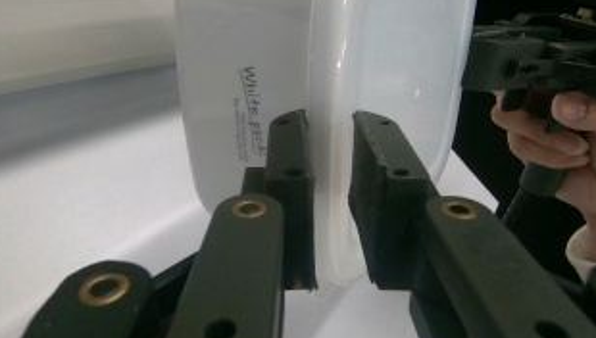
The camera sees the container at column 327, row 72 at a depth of 10.8 centimeters.
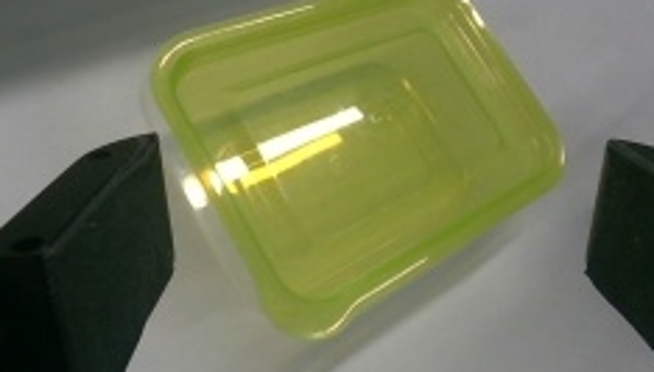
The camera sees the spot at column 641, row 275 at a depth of 9.4 centimeters.
